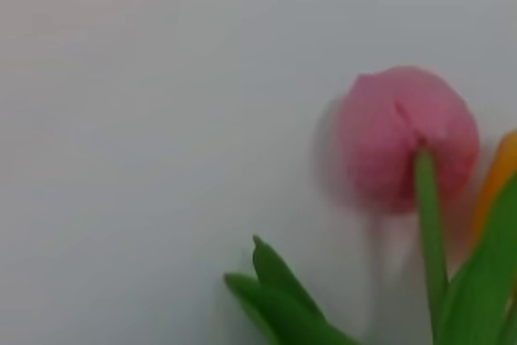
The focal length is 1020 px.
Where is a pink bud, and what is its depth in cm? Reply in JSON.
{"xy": [398, 111], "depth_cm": 24.2}
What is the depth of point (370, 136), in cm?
24.5
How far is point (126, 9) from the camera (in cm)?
27.4
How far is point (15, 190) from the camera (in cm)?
25.0
